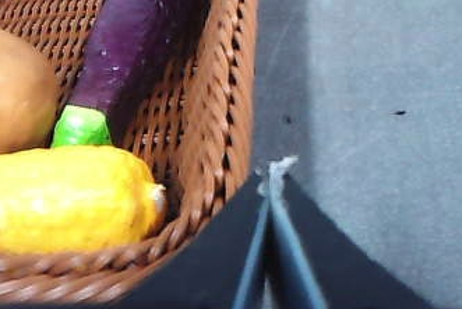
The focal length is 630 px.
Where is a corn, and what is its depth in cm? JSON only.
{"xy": [73, 197], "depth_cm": 20.0}
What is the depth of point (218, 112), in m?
0.209
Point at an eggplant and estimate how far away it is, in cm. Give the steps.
Position in the image: (152, 6)
Opposite edges: (94, 25), (168, 58)
Apparent span = √((168 - 94)² + (58 - 25)²) = 81 px
Real span ≈ 3.6 cm
Distance from the camera = focal length · real span / apparent span = 630 · 3.6 / 81 = 28.0 cm
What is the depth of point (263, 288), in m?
0.113
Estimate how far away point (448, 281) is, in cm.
22.6
